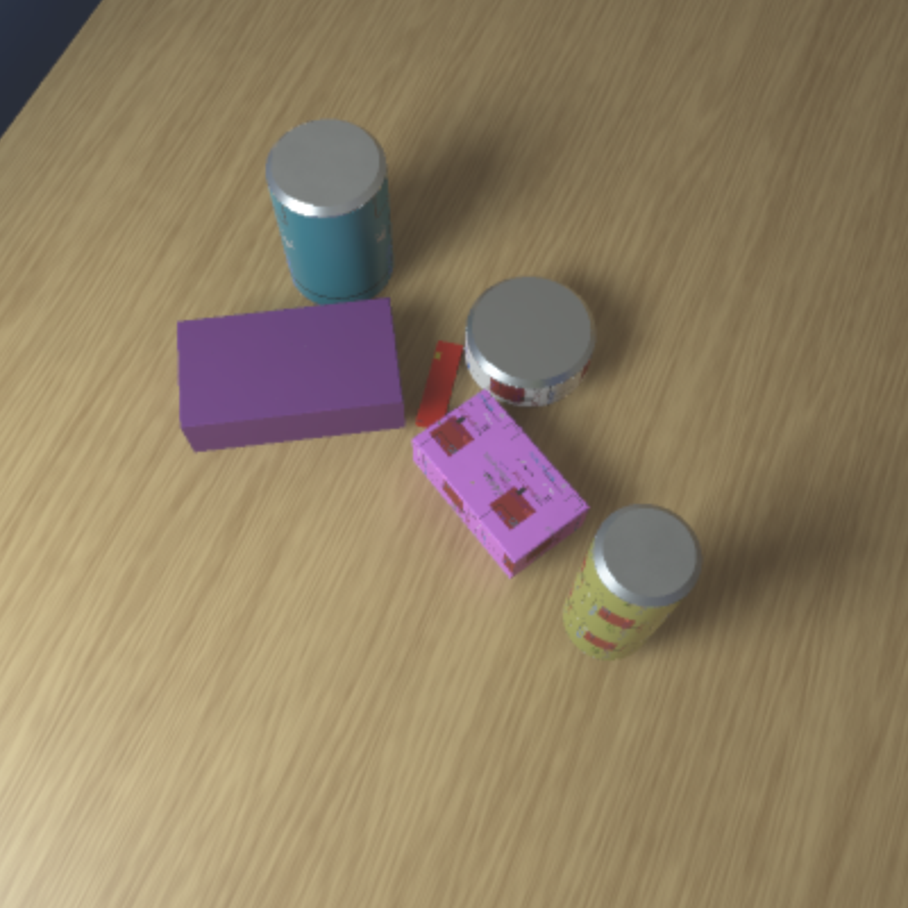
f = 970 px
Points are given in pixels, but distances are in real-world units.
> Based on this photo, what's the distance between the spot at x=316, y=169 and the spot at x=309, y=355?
~11.3 centimeters.
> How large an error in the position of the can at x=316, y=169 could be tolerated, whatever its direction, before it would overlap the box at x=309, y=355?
~1.8 centimeters.
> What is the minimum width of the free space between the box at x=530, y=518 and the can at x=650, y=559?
~2.8 centimeters.
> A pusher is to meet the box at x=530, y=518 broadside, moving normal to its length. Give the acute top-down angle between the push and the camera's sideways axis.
~39°.
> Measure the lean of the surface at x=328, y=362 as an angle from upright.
~90°.
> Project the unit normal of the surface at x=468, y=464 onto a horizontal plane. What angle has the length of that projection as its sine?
~0°.
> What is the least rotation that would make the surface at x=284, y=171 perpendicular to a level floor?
~88°.
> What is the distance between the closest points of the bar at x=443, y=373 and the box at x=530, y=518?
~0.6 centimeters.
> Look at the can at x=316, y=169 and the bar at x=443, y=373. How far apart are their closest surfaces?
~5.7 centimeters.
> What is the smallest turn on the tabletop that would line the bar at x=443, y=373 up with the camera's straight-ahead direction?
~11°.
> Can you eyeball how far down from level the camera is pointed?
~66°.
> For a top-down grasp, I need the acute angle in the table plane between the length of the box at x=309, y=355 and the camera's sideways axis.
~8°.
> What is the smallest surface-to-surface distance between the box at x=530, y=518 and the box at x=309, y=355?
~2.2 centimeters.
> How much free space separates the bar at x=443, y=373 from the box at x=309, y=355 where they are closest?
~0.7 centimeters.
